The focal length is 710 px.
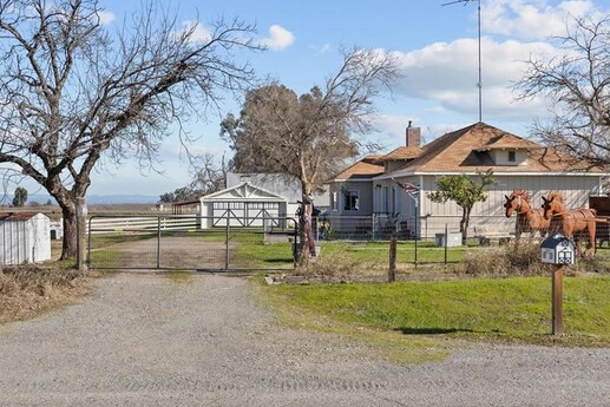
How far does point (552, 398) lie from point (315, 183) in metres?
36.7

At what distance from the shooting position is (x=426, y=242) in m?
28.2

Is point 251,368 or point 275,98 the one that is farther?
point 275,98

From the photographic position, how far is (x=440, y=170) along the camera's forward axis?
30965 millimetres

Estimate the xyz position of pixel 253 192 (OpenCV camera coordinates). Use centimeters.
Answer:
(-370, -76, 5059)

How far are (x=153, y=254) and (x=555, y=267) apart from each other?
12.7 metres

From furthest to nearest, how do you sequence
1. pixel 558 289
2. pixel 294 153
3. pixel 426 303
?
1. pixel 294 153
2. pixel 426 303
3. pixel 558 289

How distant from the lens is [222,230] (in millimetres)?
38207

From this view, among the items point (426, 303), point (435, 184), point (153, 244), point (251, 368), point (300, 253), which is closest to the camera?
point (251, 368)

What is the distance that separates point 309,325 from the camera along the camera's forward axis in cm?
1121

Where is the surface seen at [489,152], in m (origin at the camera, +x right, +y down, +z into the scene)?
(8.24, -2.28, 32.19)

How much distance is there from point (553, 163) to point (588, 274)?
17686 mm

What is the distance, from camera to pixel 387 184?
124 ft

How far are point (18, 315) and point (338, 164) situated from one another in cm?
3620

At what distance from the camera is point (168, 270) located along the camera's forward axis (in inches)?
652

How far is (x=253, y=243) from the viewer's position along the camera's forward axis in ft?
92.0

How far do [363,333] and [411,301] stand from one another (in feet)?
7.68

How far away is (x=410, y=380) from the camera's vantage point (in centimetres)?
766

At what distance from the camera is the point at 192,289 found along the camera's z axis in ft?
46.7

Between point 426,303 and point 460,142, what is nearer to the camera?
point 426,303

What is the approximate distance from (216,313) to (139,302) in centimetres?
179

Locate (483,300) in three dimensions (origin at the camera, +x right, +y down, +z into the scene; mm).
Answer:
(3206, 1743, 12956)

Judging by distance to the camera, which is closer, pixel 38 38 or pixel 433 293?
pixel 433 293
